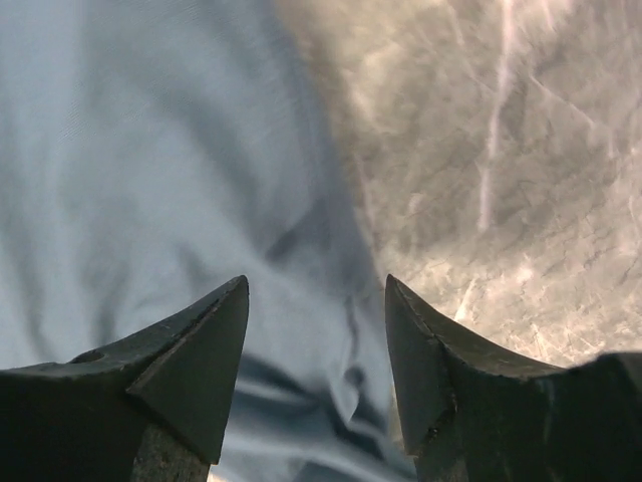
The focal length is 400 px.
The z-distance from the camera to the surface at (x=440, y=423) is 74 mm.
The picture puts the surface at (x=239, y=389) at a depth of 208 mm.
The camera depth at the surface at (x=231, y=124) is 154 mm.
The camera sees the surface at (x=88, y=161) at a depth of 174 mm.
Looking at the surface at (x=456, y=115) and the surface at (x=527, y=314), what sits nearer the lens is the surface at (x=456, y=115).
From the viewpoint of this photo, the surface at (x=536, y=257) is 154 mm away.
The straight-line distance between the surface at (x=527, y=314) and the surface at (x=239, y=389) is 146 mm.
